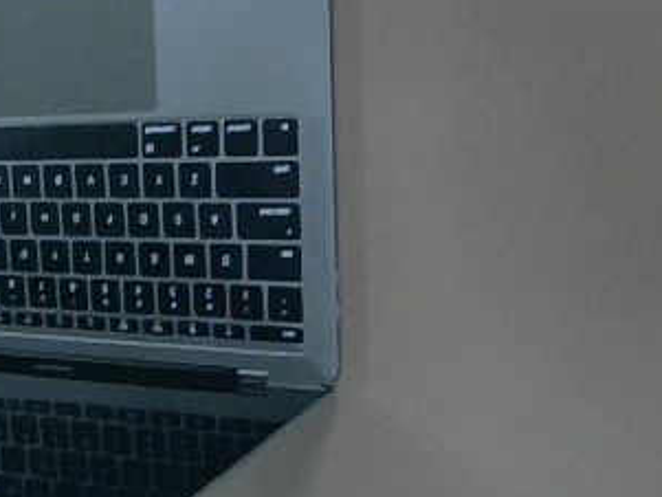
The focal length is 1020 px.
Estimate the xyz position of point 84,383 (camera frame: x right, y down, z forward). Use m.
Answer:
(-0.114, 0.063, 0.466)

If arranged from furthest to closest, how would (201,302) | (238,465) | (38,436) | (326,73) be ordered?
(201,302), (326,73), (38,436), (238,465)

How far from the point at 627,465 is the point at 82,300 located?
26.0cm

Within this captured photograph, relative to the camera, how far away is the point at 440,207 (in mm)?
426

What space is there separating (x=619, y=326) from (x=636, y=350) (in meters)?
0.011

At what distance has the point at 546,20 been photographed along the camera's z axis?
1.319 feet

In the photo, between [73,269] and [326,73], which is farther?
[73,269]

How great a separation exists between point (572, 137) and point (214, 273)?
0.168 meters

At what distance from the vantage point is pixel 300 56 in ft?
1.423

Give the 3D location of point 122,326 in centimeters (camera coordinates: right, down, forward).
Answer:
(-10.0, 3.7, 48.3)

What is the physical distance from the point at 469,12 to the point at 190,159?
0.458 feet

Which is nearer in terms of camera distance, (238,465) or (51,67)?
(238,465)

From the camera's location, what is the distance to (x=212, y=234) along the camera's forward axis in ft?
1.506

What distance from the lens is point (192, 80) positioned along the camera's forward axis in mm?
454

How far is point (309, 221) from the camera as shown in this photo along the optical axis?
440mm

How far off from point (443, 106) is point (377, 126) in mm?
30

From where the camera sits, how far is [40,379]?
0.478 meters

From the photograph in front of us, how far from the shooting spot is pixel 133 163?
0.470 m

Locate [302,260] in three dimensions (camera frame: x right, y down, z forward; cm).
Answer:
(-1.3, 0.5, 44.4)

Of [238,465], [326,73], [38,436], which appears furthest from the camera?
[326,73]

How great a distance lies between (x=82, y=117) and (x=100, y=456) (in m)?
0.178

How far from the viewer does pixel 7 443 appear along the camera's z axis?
393mm

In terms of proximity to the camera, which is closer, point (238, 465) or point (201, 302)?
point (238, 465)
